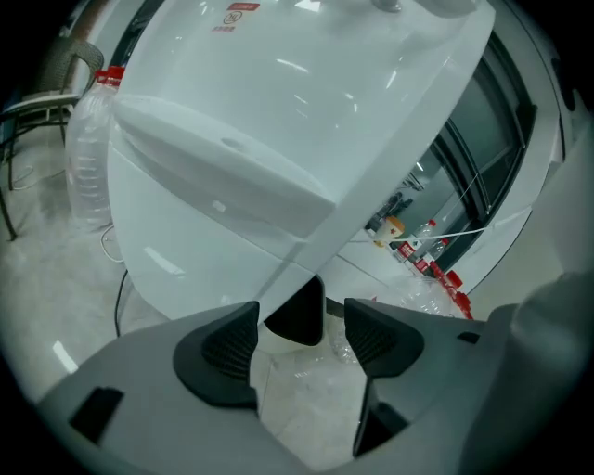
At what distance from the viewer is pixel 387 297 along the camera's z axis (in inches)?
19.85

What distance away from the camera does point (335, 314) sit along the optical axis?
562mm

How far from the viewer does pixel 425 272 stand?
19.80 inches

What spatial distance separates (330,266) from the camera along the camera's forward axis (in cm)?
46.4

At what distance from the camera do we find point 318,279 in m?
0.435

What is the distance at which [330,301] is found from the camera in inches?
20.94
